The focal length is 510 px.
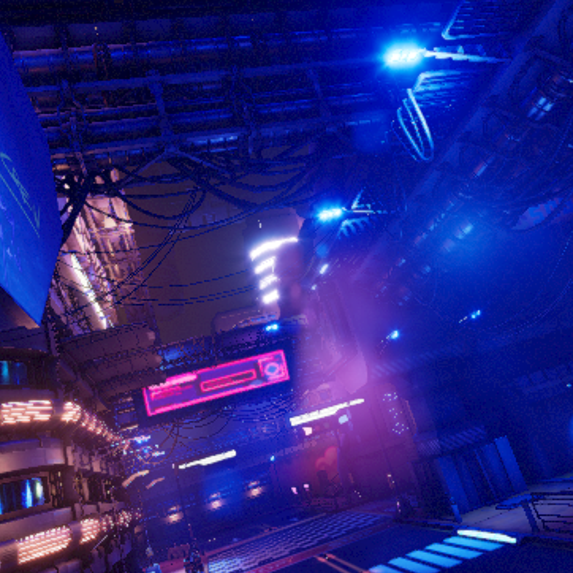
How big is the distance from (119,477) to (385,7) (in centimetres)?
3178

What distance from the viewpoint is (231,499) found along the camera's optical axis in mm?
61594

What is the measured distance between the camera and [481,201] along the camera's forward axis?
17624 millimetres

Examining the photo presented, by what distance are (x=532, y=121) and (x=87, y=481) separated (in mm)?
26524

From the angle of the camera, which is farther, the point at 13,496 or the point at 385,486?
the point at 385,486

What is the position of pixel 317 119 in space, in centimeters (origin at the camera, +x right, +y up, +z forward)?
(101, 523, 1609)

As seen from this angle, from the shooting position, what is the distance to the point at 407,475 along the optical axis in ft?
140

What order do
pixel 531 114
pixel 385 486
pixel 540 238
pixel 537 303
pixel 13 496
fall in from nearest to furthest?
pixel 531 114 → pixel 13 496 → pixel 537 303 → pixel 540 238 → pixel 385 486

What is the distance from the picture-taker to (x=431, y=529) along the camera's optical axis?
76.1 ft

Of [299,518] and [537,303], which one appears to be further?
[299,518]

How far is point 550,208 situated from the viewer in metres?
34.1

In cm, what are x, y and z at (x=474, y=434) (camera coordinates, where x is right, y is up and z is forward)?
(968, -762, 2548)

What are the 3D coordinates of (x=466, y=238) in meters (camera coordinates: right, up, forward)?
(7.11, 1.88, 19.80)

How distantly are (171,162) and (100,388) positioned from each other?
2152 cm

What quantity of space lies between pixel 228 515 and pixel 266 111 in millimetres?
52867

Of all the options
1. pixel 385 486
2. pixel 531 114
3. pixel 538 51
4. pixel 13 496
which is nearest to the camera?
pixel 538 51

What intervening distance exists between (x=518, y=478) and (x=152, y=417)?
94.5ft

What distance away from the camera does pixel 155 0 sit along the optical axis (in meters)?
16.3

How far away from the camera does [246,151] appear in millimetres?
16492

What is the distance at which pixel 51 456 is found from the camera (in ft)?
64.7

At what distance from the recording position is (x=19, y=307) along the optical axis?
6882 mm

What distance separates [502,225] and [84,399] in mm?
25378
